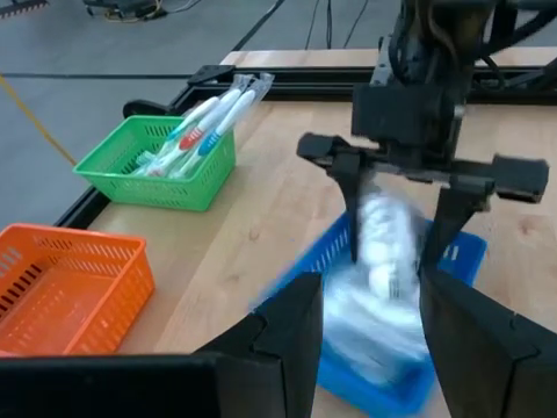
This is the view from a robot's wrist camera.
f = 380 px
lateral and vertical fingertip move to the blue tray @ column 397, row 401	1.0 in to the right; 4.8 in down
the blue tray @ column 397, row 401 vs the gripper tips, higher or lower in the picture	lower
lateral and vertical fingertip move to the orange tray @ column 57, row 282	11.0 in to the left; 5.2 in down
